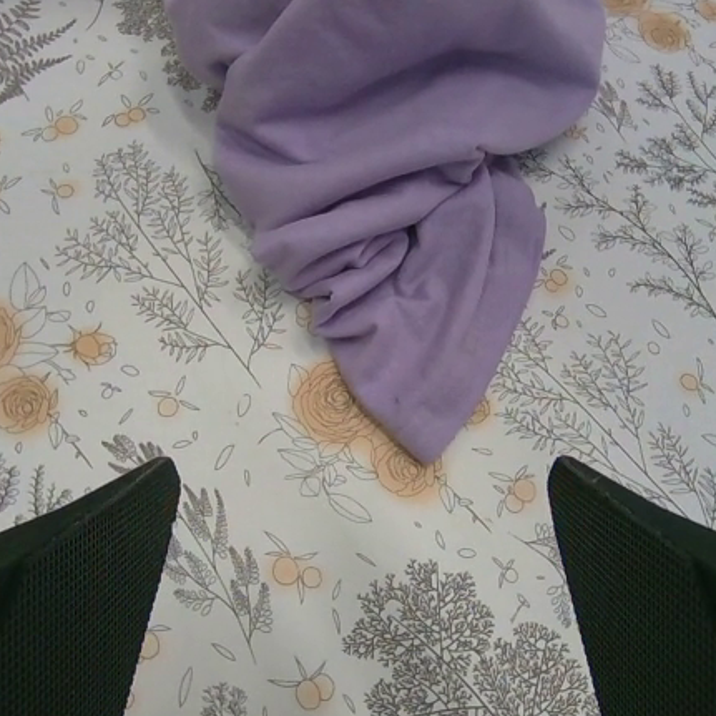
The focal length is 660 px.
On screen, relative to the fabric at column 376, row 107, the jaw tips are lower.
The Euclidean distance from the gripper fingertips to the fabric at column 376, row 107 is 21.1 centimetres.
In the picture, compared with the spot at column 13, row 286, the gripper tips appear lower.
